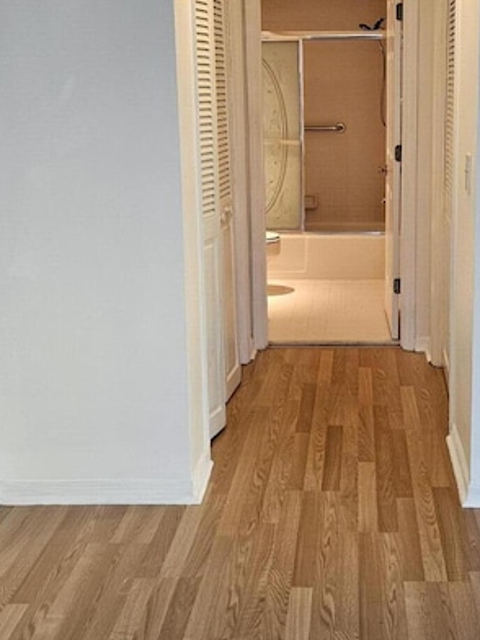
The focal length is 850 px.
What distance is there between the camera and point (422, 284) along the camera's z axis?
4.74 meters

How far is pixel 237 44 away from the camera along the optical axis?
14.4ft

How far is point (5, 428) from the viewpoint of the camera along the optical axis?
3.17 m

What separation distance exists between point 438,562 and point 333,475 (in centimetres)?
71

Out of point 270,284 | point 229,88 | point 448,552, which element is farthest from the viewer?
point 270,284

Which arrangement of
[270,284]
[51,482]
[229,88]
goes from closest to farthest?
1. [51,482]
2. [229,88]
3. [270,284]

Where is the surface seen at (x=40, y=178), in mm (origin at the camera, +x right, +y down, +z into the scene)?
(-661, -477, 2916)

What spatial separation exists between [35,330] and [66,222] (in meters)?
0.40

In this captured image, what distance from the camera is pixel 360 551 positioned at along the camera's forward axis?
2747mm

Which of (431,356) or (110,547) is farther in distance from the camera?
(431,356)

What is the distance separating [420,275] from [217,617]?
274 centimetres

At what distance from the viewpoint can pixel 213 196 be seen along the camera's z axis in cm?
361

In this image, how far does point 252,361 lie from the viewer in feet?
15.5

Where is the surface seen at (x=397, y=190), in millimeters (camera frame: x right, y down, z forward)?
(899, -740, 4759)

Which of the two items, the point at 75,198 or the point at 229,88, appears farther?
the point at 229,88

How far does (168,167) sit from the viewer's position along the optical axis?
2.85 meters

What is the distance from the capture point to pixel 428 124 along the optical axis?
14.7 ft

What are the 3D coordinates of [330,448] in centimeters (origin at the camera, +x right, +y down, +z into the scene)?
(38, 52, 355)

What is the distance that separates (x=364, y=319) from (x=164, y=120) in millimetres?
2965

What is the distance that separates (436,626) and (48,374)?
5.09 feet

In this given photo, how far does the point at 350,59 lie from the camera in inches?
288

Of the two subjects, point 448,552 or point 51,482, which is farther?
point 51,482

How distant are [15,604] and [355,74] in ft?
19.2
